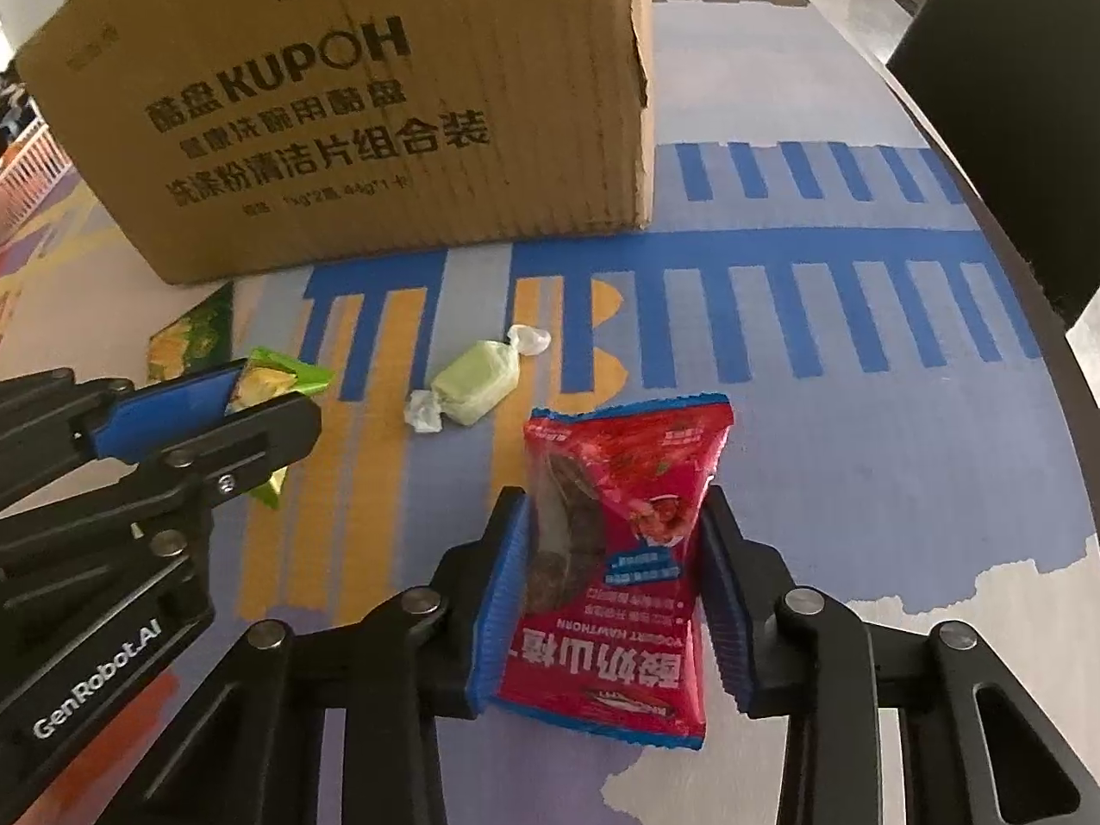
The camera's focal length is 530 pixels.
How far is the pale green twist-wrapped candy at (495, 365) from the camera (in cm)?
15.7
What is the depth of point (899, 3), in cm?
206.5
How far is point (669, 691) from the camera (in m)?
0.093
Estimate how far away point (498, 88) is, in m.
0.128
